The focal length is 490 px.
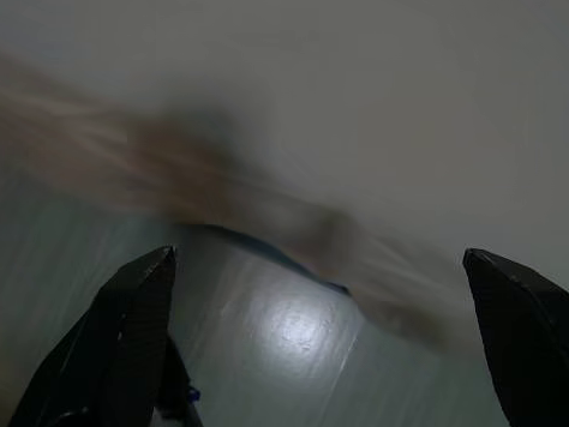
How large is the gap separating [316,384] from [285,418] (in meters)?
0.07

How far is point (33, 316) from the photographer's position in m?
0.67

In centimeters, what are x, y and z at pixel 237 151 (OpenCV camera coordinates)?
(-2.3, -3.0, 23.1)

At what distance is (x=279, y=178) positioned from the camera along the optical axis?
9.19 inches

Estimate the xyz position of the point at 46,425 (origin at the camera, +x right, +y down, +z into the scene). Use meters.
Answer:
(-0.031, 0.028, 0.064)

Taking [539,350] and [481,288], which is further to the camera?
[481,288]

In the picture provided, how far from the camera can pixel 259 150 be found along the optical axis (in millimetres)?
229

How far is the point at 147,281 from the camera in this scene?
92mm

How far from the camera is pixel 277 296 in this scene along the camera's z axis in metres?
0.64

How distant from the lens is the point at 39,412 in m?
0.07

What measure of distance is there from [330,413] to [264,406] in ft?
0.29

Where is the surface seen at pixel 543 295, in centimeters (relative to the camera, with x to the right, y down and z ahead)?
(4.4, 1.4, 8.4)

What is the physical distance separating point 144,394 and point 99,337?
1.7 centimetres

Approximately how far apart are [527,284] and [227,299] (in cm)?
60.4

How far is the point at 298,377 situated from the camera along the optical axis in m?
0.63

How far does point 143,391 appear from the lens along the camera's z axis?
8.6cm

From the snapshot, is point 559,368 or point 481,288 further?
point 481,288

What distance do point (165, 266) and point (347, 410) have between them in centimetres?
57.9

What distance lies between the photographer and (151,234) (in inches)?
27.23

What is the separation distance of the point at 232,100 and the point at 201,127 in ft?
0.07
